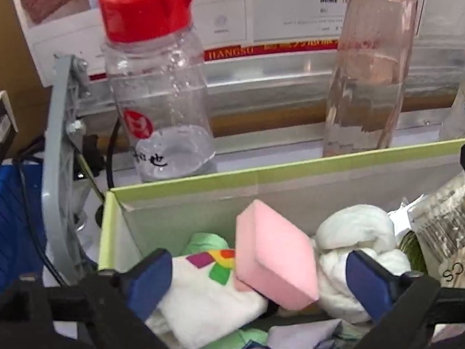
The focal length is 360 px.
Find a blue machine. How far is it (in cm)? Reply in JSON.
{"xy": [4, 253], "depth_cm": 19.9}
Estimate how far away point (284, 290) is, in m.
0.175
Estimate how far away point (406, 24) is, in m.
0.221
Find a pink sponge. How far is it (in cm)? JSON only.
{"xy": [273, 253], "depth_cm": 17.8}
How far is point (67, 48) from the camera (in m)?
0.268
